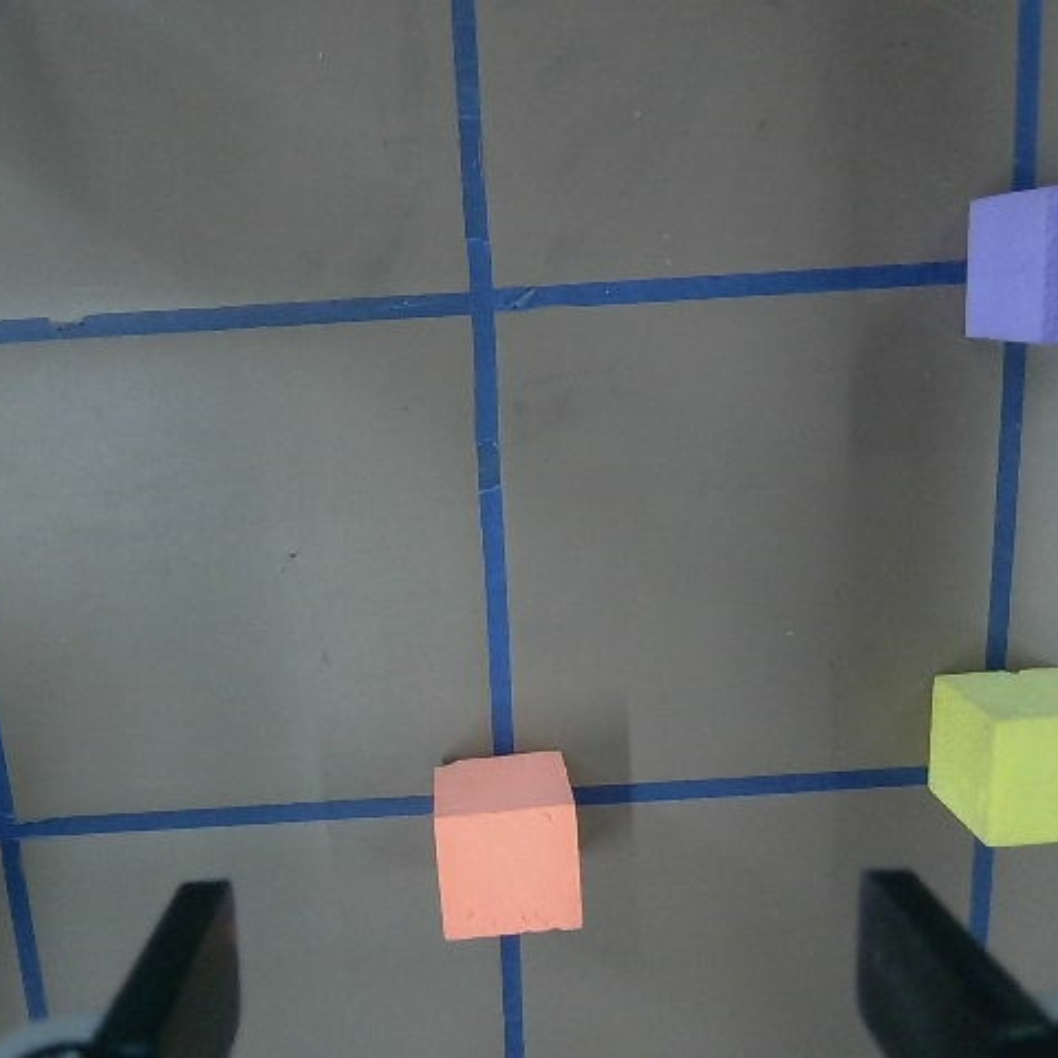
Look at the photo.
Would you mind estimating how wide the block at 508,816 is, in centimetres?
5.9
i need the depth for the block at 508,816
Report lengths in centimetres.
43.1
